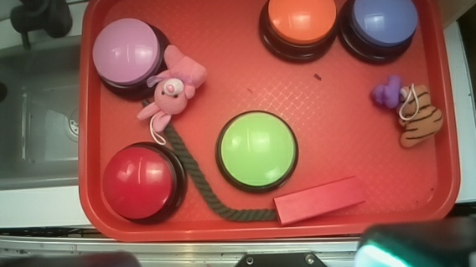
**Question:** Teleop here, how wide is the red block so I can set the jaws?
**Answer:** 2.8 cm wide.

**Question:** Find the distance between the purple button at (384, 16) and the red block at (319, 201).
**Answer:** 20.9 cm

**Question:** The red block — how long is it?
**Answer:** Roughly 9.2 cm at its longest.

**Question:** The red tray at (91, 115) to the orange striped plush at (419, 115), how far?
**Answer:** About 34.8 cm, straight-line.

